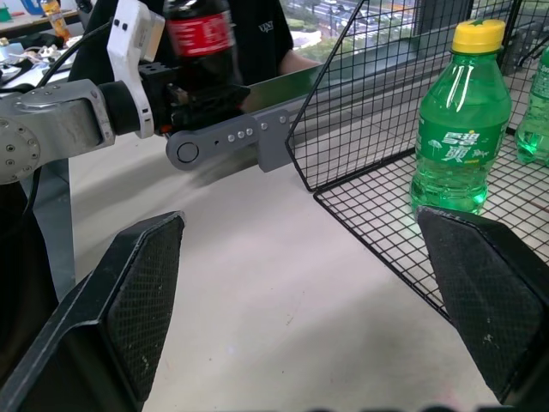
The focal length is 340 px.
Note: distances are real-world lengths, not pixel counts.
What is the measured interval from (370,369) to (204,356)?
0.105 metres

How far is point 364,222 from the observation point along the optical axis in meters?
0.305

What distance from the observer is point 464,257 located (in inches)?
3.08

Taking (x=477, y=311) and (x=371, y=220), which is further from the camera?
(x=371, y=220)

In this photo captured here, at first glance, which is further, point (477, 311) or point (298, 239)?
point (298, 239)

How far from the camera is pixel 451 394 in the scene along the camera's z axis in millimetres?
189

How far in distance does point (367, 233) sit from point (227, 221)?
0.131 m

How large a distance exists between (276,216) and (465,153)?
0.544 ft

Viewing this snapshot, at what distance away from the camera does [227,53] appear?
1.040ft

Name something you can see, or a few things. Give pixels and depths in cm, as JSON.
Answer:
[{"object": "held bottle", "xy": [198, 33], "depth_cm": 29.5}]

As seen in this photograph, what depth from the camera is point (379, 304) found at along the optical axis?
240 mm

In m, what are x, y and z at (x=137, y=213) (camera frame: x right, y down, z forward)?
(-0.140, 0.009, 0.359)

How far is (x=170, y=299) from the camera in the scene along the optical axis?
0.277ft

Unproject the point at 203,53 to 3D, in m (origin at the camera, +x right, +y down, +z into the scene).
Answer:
(-0.060, -0.136, 0.305)

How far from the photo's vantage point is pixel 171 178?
407 millimetres

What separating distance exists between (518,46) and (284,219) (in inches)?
18.56

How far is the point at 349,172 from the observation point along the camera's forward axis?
1.201 feet

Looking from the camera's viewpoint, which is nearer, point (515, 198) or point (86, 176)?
point (515, 198)
